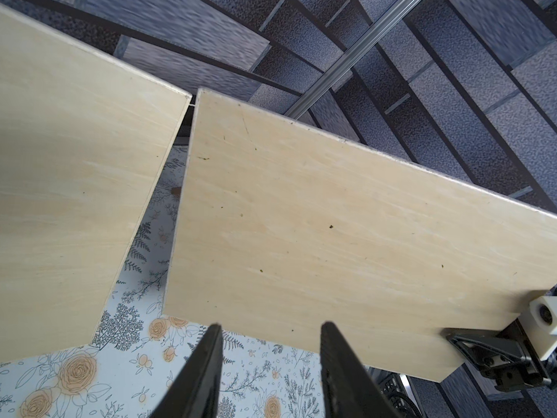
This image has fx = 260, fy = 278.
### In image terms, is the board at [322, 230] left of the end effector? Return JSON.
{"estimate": false}

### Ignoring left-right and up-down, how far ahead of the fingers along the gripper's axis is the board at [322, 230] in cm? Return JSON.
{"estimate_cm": 15.8}

